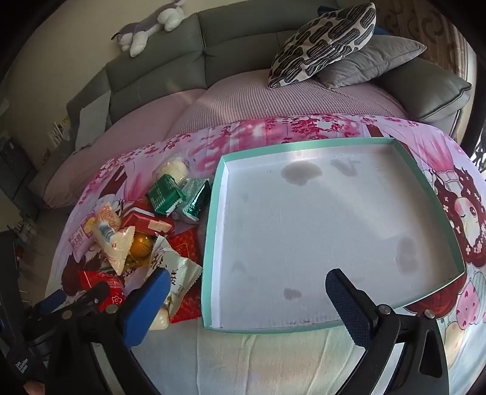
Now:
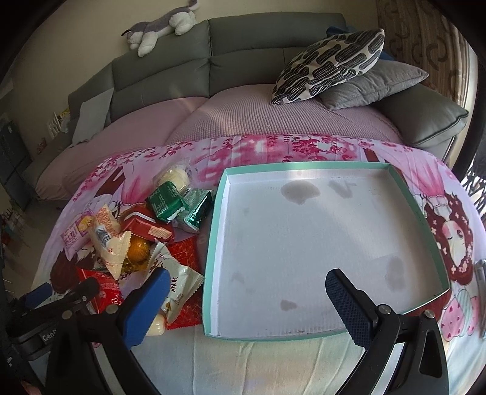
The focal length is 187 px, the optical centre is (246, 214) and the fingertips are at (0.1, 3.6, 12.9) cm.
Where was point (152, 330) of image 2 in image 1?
[156, 325]
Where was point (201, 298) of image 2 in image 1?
[200, 290]
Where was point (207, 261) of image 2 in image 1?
[205, 251]
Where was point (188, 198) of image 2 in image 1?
[186, 189]
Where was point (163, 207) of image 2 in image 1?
[160, 200]
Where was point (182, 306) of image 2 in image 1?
[182, 299]
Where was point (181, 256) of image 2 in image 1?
[182, 248]
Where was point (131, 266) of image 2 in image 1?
[134, 262]
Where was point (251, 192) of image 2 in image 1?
[250, 177]
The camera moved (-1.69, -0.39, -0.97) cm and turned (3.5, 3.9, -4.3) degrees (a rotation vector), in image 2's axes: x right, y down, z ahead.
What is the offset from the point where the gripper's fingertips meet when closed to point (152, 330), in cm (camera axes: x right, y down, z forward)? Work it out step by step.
Match in image 1: (156, 325)
Lens distortion: large, but it mostly cancels out here
Corrected for the turn = (156, 325) rotated by (-3.5, -3.9, 4.3) degrees = (126, 338)
Disparity in x = 126 − 152 = -26 px
Pixels from centre = 126 − 246 = -120 px
Depth = (focal length × move right − pixels from centre × move ahead) ÷ disparity = (187 × (-1.69) − (-120) × (-0.97)) ÷ (-26) = (-316.03 − 116.4) ÷ (-26) = -432.43 ÷ (-26) = 16.6 cm
Right of the camera ≈ -10.9 cm
Down from the camera ≈ 13.4 cm
Offset = (right, down, depth) − fingertips = (-10.9, 13.4, 16.6) − (0.1, 3.6, 12.9) = (-11.0, 9.8, 3.7) cm
Between the fingers? no
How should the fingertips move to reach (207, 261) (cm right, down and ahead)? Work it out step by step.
Match in image 1: (205, 251)
Lens distortion: small
Corrected for the turn = (205, 251) rotated by (-3.5, -3.9, 4.3) degrees = (188, 260)
Disparity in x = 188 − 207 = -19 px
Pixels from centre = 188 − 246 = -58 px
Depth = (focal length × move right − pixels from centre × move ahead) ÷ disparity = (187 × (-1.69) − (-58) × (-0.97)) ÷ (-19) = (-316.03 − 56.26) ÷ (-19) = -372.29 ÷ (-19) = 19.6 cm
Right of the camera ≈ -4.2 cm
Down from the camera ≈ 5.1 cm
Offset = (right, down, depth) − fingertips = (-4.2, 5.1, 19.6) − (0.1, 3.6, 12.9) = (-4.3, 1.5, 6.7) cm
Between the fingers? no
